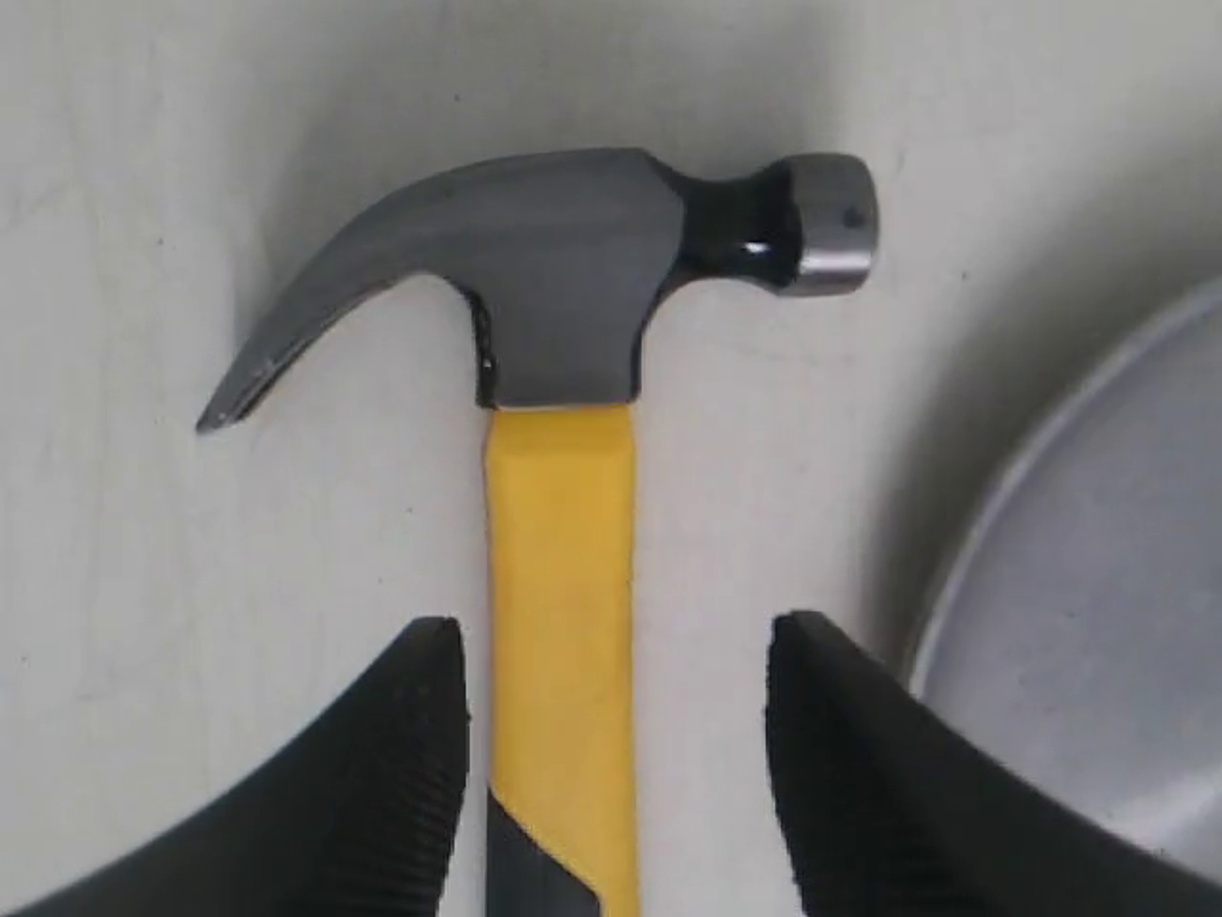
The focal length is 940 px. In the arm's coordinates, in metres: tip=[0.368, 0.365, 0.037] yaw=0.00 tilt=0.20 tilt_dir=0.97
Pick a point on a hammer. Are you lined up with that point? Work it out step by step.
Hammer: at (562, 247)
Spot straight below the gripper: (591, 592)
Offset right in the picture ≈ -0.006 m
Offset up in the picture ≈ 0.054 m
Picture right, in the arm's axes = (cos(yaw), sin(yaw)) = (cos(0.00), sin(0.00)) = (1.000, 0.000)
Picture up, in the arm's axes = (-sin(yaw), cos(yaw)) = (0.000, 1.000)
Move = offset right · picture right + offset up · picture up = -0.006 · (1.000, 0.000) + 0.054 · (0.000, 1.000) = (-0.006, 0.054) m
New position = tip + move = (0.368, 0.365) + (-0.006, 0.054) = (0.362, 0.419) m
Length of the move = √((-0.006)² + 0.054²) = 0.054 m
Lined up (within 0.02 m)? 0.054 ≥ 0.02, so no
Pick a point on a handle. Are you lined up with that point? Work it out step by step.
Handle: at (562, 807)
Spot straight below the gripper: (591, 592)
Offset right in the picture ≈ -0.004 m
Offset up in the picture ≈ -0.037 m
Picture right, in the arm's axes = (cos(yaw), sin(yaw)) = (cos(0.00), sin(0.00)) = (1.000, 0.000)
Picture up, in the arm's axes = (-sin(yaw), cos(yaw)) = (0.000, 1.000)
Move = offset right · picture right + offset up · picture up = -0.004 · (1.000, 0.000) + (-0.037) · (0.000, 1.000) = (-0.004, -0.037) m
New position = tip + move = (0.368, 0.365) + (-0.004, -0.037) = (0.364, 0.328) m
Length of the move = √((-0.004)² + (-0.037)²) = 0.037 m
Lined up (within 0.02 m)? 0.037 ≥ 0.02, so no
